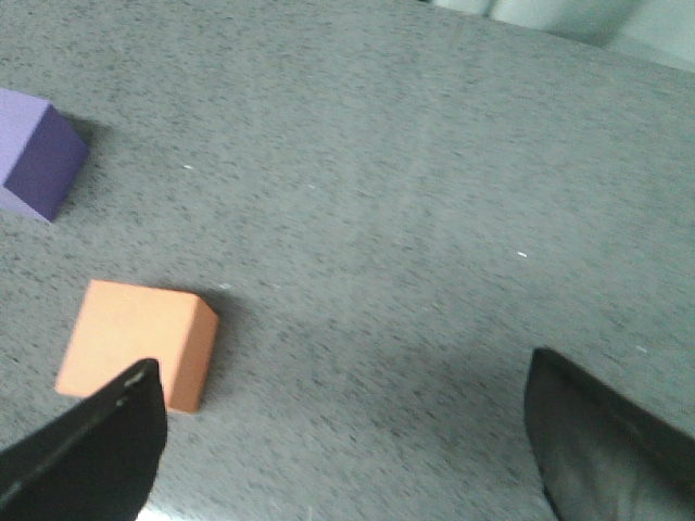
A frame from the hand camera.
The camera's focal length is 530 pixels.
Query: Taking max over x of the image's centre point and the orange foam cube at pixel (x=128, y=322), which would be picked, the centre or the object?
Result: the centre
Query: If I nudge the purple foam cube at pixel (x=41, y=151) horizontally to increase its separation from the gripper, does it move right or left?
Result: left
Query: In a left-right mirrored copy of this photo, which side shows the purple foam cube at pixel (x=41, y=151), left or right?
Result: right
